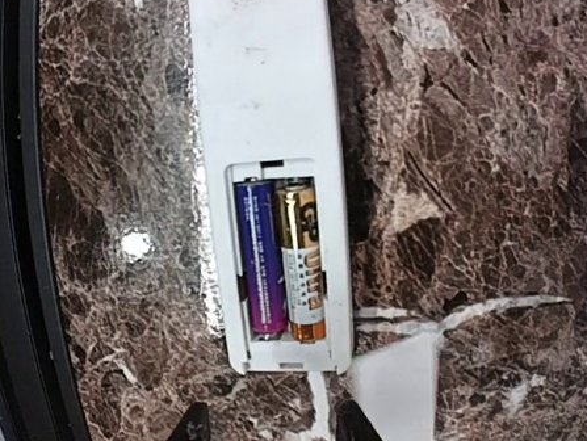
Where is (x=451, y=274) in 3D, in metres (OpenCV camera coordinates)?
(0.048, 0.017, 0.132)

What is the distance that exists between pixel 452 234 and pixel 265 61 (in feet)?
0.241

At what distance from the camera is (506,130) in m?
0.121

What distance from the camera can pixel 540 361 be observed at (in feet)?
0.441

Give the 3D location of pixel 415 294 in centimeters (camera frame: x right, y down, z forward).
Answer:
(3.8, 2.3, 13.5)

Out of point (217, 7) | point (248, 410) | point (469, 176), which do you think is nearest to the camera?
point (217, 7)

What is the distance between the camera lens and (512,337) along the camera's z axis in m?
0.134

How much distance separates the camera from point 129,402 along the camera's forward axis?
0.525 feet

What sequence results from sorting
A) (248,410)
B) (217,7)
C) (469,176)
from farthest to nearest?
(248,410), (469,176), (217,7)

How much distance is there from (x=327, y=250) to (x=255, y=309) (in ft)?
0.089

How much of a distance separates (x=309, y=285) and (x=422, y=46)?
0.074 meters

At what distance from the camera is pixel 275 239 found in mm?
118

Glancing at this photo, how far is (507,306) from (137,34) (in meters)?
0.147

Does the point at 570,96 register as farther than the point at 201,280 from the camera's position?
No

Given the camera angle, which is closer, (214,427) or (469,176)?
(469,176)

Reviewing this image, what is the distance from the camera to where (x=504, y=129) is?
121mm

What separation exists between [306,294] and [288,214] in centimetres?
2.2

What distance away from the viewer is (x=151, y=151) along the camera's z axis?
5.36 inches

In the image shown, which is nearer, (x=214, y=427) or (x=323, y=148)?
(x=323, y=148)

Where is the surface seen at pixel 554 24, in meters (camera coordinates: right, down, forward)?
(0.080, -0.057, 0.111)

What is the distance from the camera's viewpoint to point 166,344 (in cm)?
15.1

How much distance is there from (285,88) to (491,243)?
7.7 cm

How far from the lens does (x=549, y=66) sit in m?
0.114
